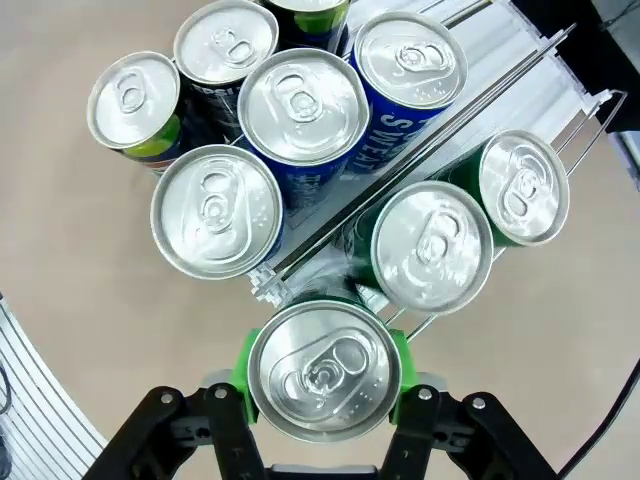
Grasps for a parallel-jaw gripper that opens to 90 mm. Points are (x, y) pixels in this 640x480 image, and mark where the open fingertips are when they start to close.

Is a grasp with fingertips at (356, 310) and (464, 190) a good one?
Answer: No

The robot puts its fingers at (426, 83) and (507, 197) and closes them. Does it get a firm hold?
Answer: No

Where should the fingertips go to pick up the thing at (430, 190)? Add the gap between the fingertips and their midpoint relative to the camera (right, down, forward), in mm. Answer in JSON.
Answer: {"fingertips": [[419, 164], [500, 271]], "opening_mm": 68, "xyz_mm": [70, -14, 167]}

